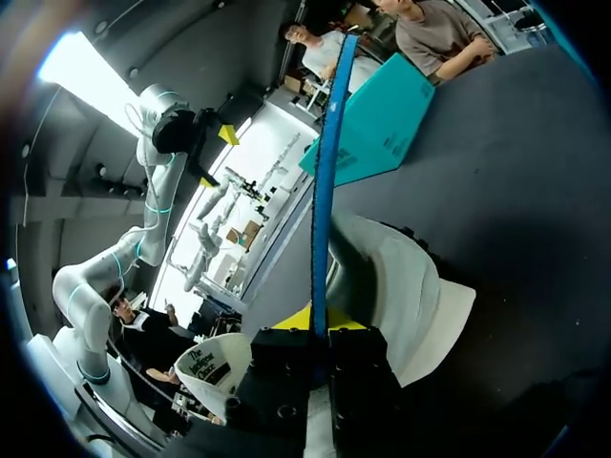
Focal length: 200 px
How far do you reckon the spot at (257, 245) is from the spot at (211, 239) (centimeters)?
53.6
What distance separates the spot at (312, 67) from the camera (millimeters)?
1172
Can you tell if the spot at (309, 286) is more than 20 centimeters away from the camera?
Yes.
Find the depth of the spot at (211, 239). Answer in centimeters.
146.5
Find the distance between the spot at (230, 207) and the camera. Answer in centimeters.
226.2
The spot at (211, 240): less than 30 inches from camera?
No.
